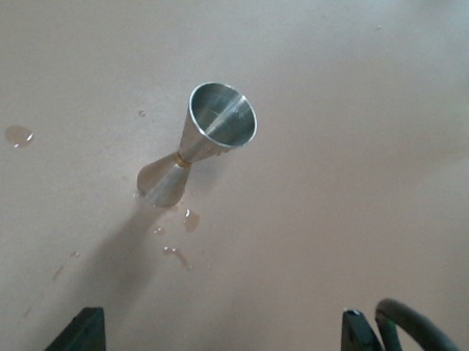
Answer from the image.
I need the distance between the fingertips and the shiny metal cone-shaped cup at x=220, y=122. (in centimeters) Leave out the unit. 14.9
